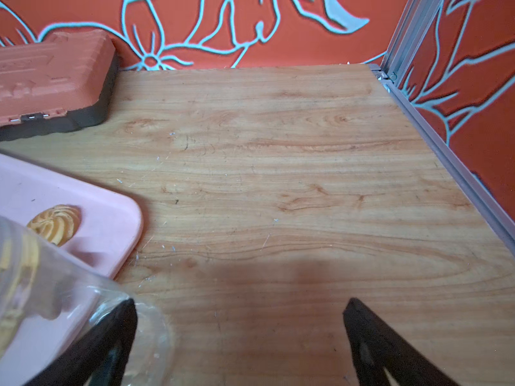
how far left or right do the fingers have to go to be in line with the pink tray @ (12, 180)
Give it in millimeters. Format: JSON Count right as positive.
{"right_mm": -249}

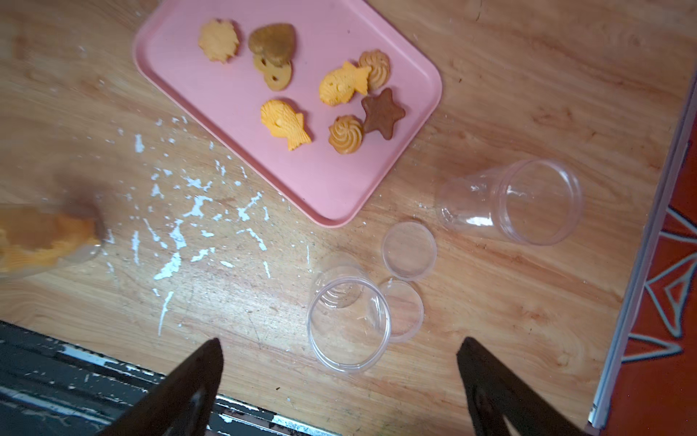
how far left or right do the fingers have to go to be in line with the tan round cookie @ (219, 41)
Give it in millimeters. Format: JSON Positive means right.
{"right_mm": -140}

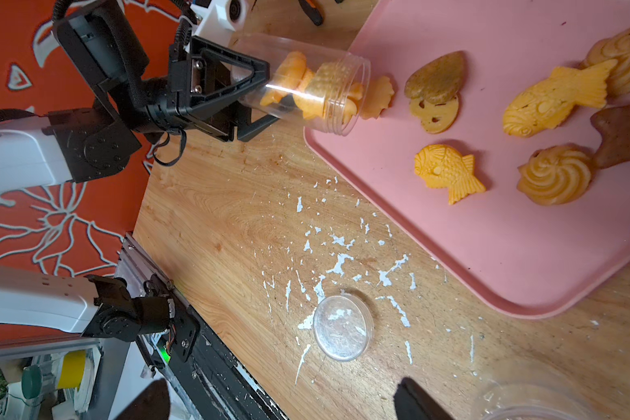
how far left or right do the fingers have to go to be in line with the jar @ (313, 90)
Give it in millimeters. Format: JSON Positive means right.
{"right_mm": 26}

